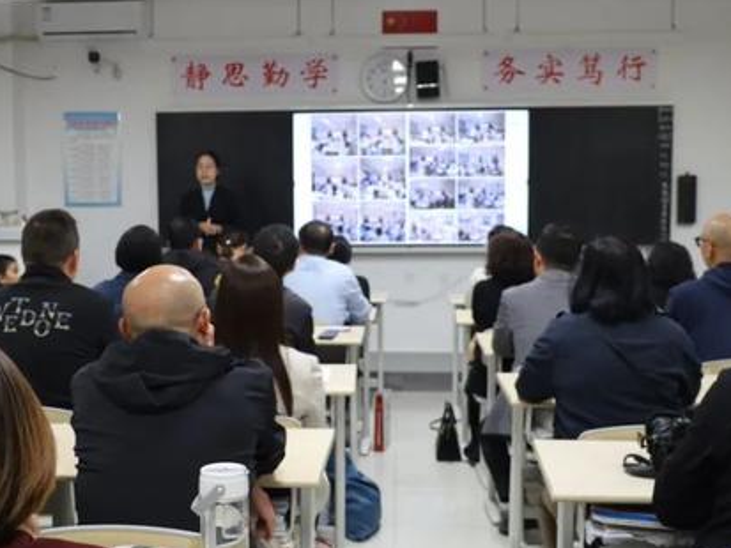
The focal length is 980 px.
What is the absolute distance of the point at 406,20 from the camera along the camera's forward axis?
766 centimetres

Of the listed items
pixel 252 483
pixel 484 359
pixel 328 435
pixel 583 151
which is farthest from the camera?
pixel 583 151

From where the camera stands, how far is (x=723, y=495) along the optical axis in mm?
2203

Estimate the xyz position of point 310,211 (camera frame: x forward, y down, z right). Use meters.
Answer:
(7.91, -0.51, -0.45)

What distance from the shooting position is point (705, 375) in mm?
3990

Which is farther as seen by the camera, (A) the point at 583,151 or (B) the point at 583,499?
(A) the point at 583,151

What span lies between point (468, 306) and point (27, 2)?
4.44 m

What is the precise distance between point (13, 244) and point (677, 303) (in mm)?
5002

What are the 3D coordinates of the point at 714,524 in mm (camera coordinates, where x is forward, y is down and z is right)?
(2231, 565, 785)

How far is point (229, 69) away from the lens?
25.4ft

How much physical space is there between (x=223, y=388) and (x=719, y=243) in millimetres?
2853

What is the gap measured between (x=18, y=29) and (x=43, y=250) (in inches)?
192

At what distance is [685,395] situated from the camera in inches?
129

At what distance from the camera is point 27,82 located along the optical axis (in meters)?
7.92

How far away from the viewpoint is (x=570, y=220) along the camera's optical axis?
25.4 feet

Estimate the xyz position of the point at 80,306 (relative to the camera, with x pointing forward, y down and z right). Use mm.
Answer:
(3500, 118, -1031)

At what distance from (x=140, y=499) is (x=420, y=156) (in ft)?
19.4

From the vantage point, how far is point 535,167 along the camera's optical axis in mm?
7703

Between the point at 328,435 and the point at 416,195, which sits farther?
the point at 416,195

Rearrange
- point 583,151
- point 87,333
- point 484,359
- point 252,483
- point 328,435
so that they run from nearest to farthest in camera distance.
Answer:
point 252,483, point 328,435, point 87,333, point 484,359, point 583,151

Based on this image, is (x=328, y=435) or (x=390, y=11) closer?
(x=328, y=435)

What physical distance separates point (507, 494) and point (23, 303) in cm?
216

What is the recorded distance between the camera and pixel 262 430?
2.25 metres
